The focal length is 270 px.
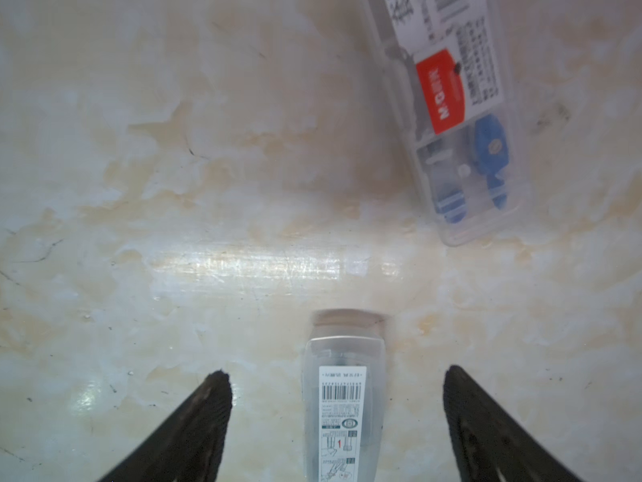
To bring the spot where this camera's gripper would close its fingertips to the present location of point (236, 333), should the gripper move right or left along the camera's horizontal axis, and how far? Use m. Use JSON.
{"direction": "left", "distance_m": 0.054}

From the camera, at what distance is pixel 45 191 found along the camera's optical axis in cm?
13.0

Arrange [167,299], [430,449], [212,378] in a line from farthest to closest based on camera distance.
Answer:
1. [430,449]
2. [167,299]
3. [212,378]

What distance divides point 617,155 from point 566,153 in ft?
0.083

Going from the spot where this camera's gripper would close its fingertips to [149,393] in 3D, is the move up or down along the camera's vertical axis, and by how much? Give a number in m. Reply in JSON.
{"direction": "down", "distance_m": 0.038}

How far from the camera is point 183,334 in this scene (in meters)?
0.158

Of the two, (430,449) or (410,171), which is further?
(430,449)

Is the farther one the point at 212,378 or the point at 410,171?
the point at 410,171

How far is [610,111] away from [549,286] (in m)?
0.083

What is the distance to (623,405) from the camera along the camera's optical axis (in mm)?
174

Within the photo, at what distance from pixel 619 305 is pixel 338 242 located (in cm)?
16.7

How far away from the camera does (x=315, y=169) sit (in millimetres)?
124

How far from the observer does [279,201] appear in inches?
5.09

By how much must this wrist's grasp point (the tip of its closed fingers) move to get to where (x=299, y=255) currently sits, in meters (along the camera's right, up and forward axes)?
(-0.017, 0.042, 0.043)

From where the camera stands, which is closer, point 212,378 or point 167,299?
point 212,378

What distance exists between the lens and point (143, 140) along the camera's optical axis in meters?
0.121

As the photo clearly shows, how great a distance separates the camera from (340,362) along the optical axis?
0.464ft

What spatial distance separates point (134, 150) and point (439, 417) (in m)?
0.227

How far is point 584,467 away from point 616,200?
201 mm

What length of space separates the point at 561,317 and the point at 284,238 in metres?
0.165

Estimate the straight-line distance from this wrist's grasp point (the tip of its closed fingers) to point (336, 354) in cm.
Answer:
4.6

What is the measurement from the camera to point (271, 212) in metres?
0.131

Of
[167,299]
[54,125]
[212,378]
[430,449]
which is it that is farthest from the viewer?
[430,449]

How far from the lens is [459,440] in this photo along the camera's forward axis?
85 mm

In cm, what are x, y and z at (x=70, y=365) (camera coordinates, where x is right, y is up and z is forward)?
(-14.4, -6.7, 16.7)

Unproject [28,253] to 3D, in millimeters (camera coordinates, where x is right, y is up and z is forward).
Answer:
(-143, -5, 142)

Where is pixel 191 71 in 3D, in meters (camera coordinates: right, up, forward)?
(-0.052, 0.064, 0.111)
